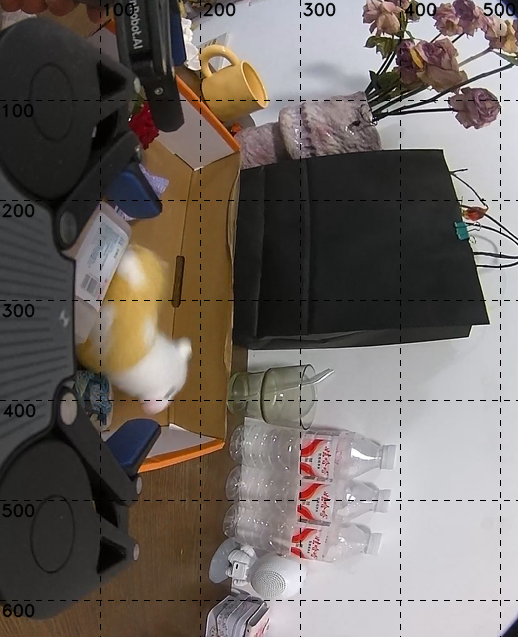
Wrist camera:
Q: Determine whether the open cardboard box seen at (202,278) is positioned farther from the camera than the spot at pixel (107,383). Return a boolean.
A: True
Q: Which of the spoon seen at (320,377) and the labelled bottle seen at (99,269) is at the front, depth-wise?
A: The labelled bottle
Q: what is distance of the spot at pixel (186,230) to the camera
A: ~0.340 meters
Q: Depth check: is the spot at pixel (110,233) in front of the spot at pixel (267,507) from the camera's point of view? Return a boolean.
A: True
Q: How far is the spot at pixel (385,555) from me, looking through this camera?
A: ~0.318 meters
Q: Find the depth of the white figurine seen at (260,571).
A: ~0.325 meters
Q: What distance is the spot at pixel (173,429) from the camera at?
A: ~0.286 meters
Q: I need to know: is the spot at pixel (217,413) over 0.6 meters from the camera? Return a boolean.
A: False
